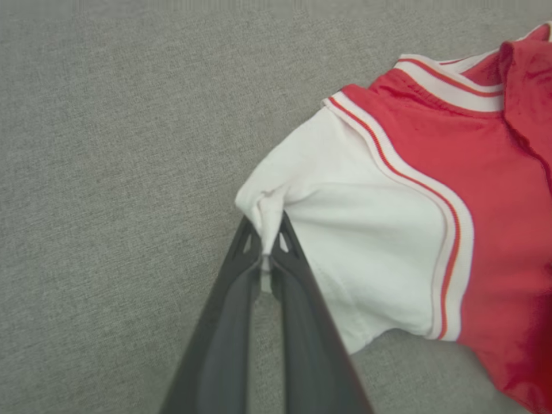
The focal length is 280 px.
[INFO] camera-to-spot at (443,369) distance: 16.3 cm
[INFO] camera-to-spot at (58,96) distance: 17.0 cm
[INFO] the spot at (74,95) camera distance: 17.1 cm
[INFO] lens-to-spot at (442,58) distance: 21.1 cm
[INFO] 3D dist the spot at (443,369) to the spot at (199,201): 16.8 cm
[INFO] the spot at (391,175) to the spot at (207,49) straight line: 15.0 cm
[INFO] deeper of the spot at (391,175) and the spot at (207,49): the spot at (207,49)
